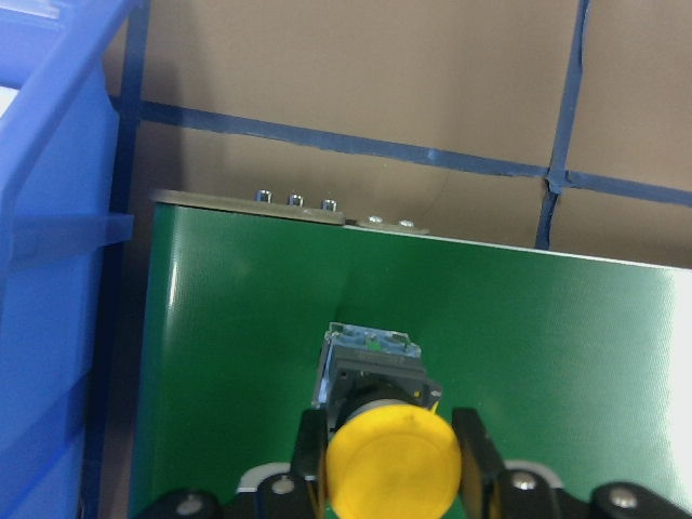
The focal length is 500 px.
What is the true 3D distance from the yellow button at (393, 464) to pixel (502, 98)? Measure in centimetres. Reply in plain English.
The yellow button at (393, 464) and pixel (502, 98) are 23.4 centimeters apart.
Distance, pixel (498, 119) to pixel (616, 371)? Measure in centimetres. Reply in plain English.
The straight-line distance between pixel (498, 119) and pixel (616, 371) is 15.2 centimeters.
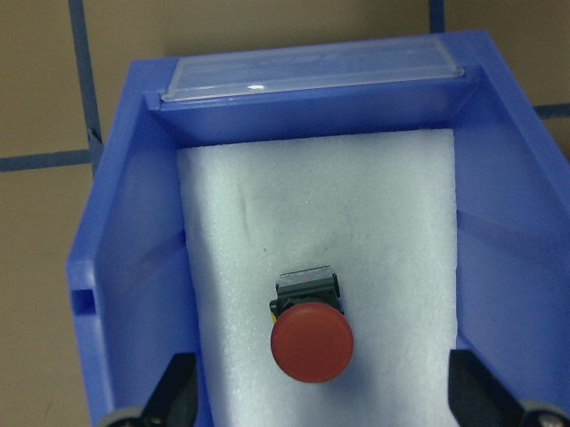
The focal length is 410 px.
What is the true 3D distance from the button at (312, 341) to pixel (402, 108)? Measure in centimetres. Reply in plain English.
The button at (312, 341) and pixel (402, 108) are 13.7 centimeters apart.
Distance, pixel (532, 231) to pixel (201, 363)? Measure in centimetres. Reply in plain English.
The straight-line distance between pixel (532, 231) and pixel (201, 363) is 20.7 centimeters.
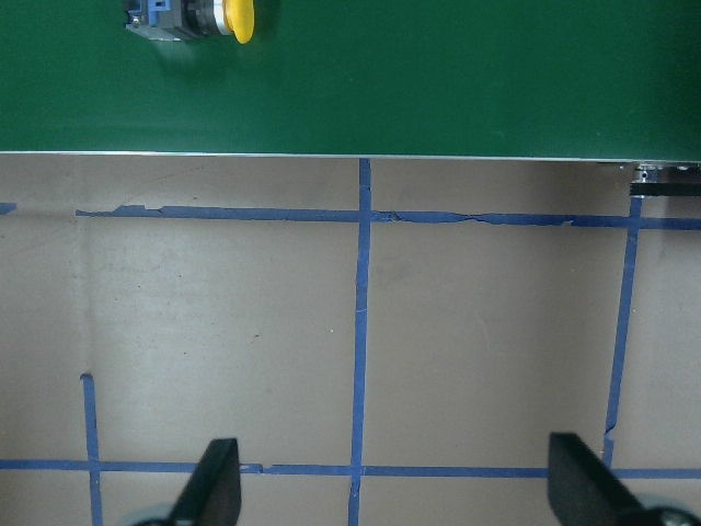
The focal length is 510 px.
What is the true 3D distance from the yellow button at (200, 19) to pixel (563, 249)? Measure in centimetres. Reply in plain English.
The yellow button at (200, 19) and pixel (563, 249) are 34.2 centimeters apart.
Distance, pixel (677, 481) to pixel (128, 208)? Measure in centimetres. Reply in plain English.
The straight-line distance between pixel (677, 481) and pixel (128, 208) is 57.2 centimeters.
